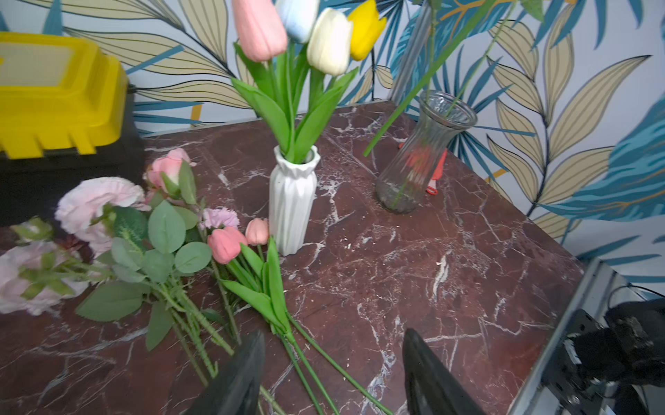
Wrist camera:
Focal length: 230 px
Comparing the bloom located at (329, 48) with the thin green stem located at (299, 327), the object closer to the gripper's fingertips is the bloom.
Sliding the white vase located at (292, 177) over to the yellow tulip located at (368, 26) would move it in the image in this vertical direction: up.
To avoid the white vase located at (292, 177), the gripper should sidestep right.
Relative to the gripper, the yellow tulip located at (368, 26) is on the right.
